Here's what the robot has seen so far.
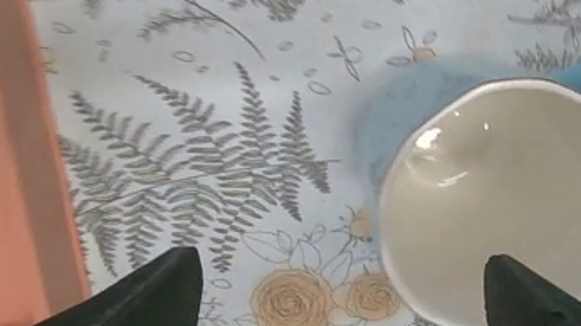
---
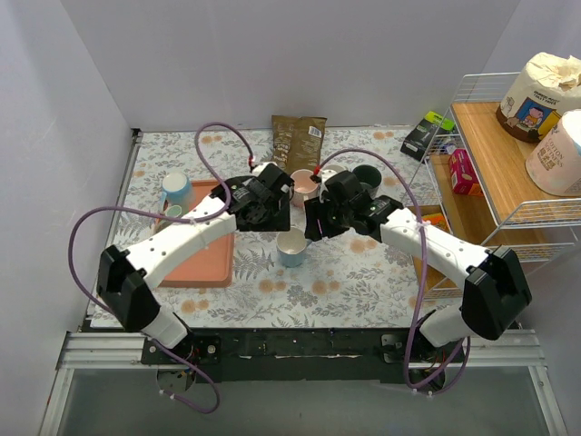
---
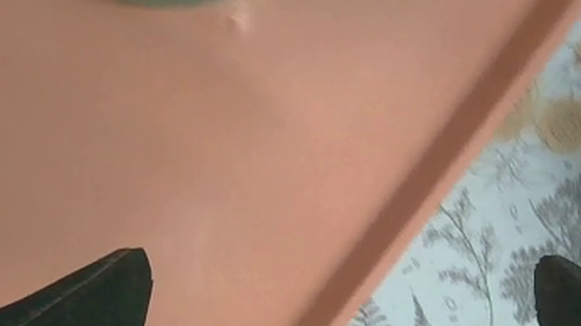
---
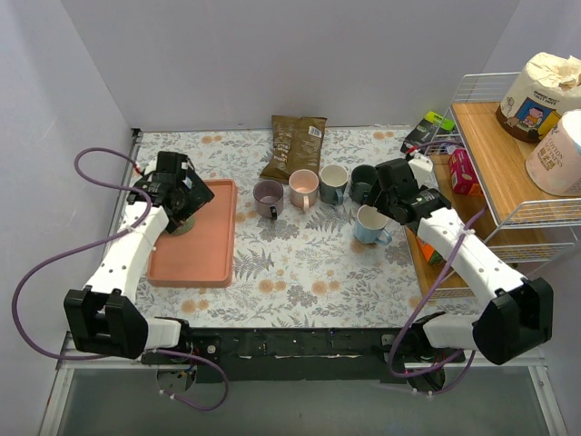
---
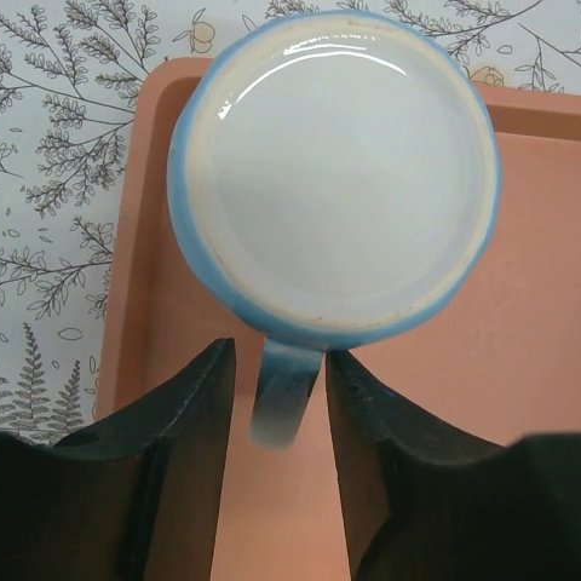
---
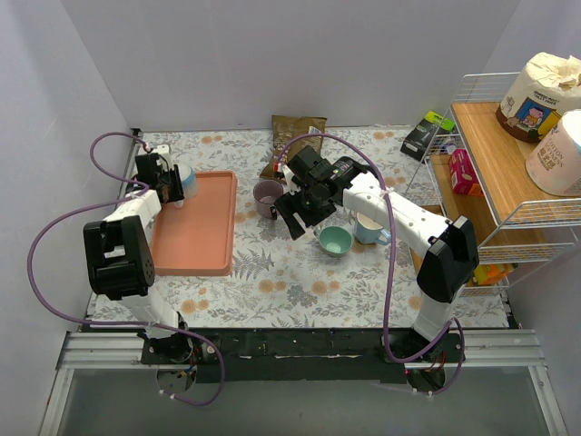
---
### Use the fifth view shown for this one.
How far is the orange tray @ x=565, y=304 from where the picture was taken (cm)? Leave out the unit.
20.8

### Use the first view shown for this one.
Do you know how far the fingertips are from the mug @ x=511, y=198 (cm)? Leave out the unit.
9.8

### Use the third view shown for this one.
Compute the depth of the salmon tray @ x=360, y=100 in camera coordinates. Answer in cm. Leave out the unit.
28.9

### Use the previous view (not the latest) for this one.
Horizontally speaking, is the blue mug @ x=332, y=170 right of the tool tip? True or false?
True.

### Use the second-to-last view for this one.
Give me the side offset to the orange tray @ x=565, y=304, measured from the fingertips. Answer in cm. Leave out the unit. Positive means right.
12.6

